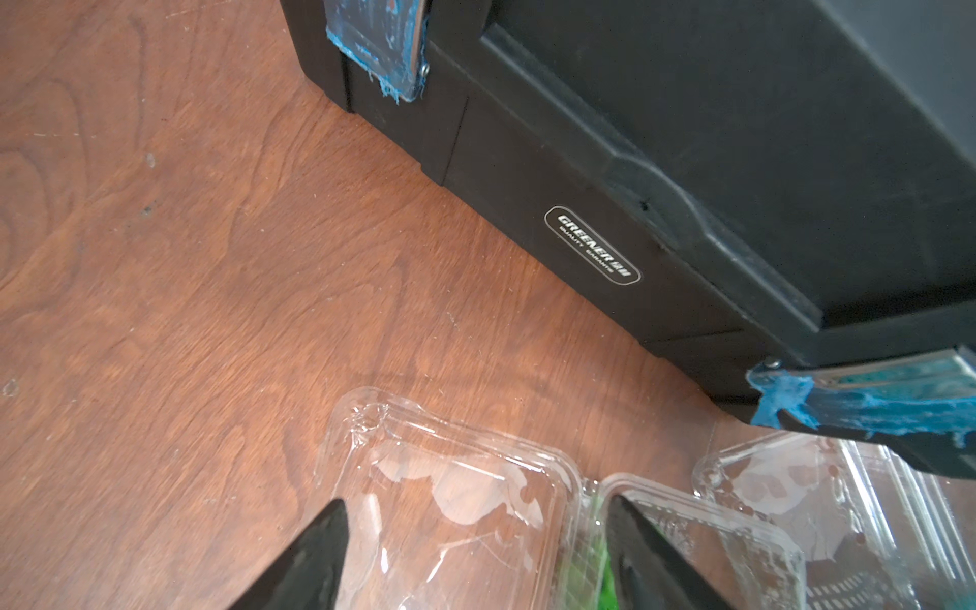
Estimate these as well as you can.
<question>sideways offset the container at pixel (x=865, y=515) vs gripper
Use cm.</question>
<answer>Right: 30.4cm.</answer>
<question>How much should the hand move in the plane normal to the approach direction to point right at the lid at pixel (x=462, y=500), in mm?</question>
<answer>Left: 12mm and down: 90mm.</answer>
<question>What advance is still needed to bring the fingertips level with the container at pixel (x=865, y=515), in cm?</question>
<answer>10.9cm.</answer>
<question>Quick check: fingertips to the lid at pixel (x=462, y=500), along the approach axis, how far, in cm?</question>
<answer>6.4cm.</answer>
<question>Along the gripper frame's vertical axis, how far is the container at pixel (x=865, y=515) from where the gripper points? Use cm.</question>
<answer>Down: 17.0cm.</answer>
